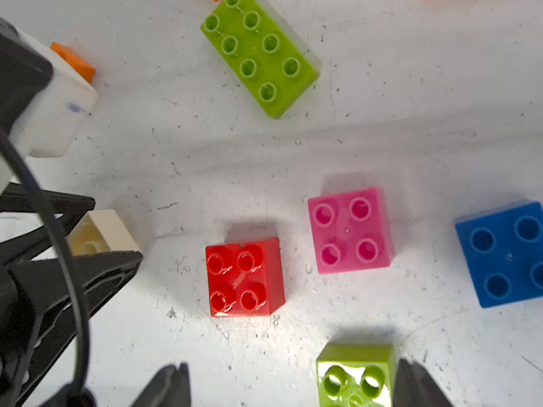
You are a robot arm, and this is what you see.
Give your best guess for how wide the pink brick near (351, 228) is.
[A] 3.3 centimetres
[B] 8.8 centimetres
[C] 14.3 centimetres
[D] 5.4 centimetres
A
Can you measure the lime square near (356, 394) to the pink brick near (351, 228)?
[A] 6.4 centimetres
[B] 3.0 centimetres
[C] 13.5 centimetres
A
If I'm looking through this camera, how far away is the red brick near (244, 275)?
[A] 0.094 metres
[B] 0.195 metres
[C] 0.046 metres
B
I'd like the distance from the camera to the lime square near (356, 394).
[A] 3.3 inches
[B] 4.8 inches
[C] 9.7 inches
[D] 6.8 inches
D
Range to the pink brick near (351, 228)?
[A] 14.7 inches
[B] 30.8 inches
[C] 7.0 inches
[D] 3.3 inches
C
